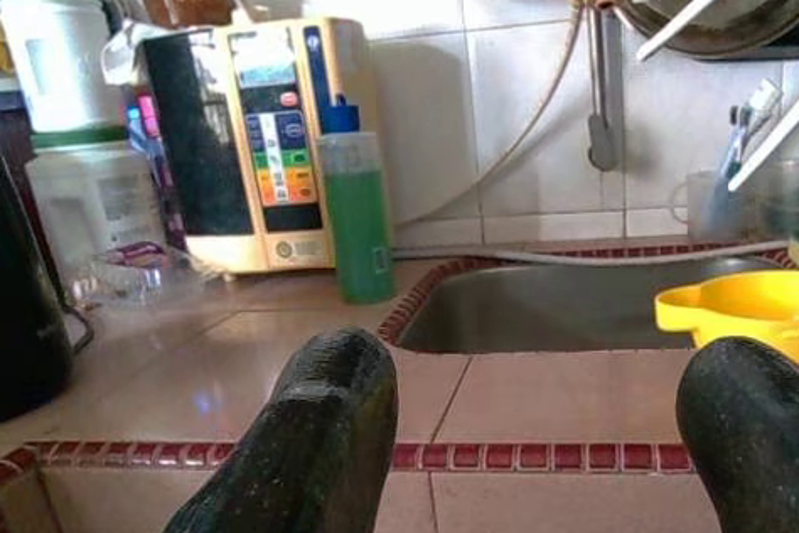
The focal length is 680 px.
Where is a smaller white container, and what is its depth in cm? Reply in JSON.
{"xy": [53, 19], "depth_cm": 74.3}
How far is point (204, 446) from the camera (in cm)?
43.5
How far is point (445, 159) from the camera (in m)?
0.897
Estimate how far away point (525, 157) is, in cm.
88.3
